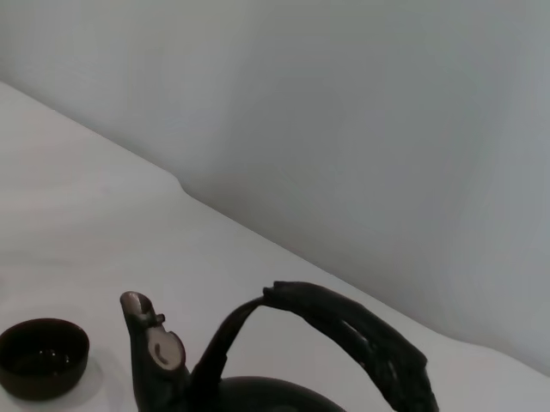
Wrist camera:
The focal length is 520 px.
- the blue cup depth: Not found.
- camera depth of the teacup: 332 millimetres.
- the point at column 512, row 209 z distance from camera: 429 millimetres.
